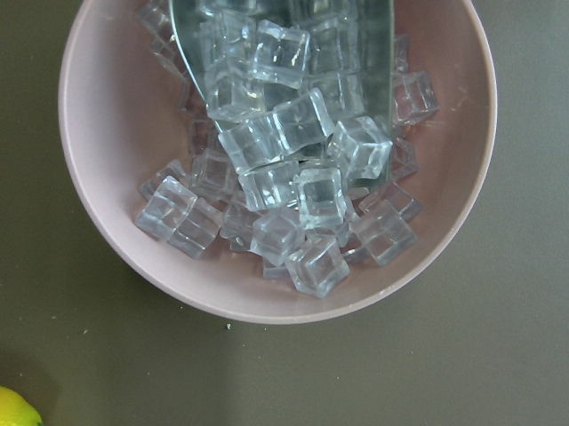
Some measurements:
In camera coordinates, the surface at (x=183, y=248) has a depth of 22.7 cm.
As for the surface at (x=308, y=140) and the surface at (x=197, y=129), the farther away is the surface at (x=197, y=129).
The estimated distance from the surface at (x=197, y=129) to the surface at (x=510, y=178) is 21.9 cm.
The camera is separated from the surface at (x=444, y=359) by 29.2 cm.
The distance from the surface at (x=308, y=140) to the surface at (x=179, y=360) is 18.8 cm.
